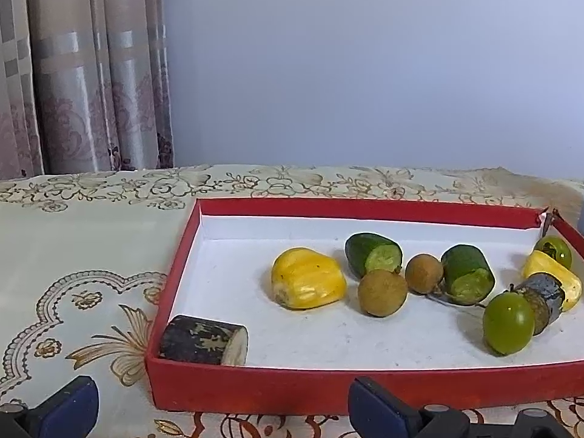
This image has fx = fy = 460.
* **the red tray distance from viewpoint (mm):** 238
* **the yellow pod at column 307, row 279 est. width (mm):** 45
